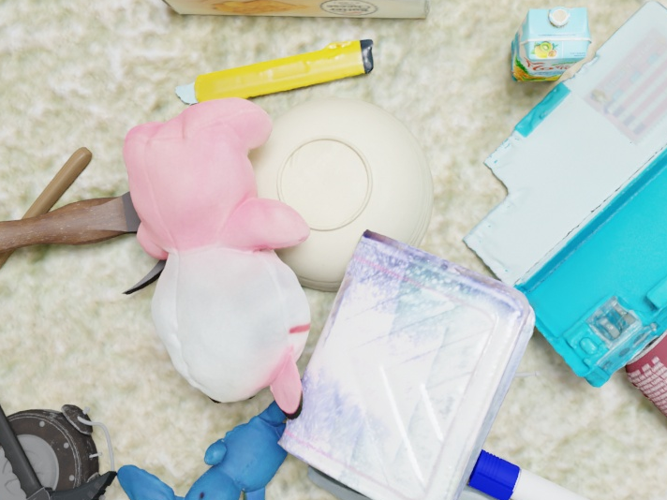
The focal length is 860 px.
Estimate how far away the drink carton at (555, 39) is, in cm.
59.4
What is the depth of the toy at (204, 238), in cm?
58.7
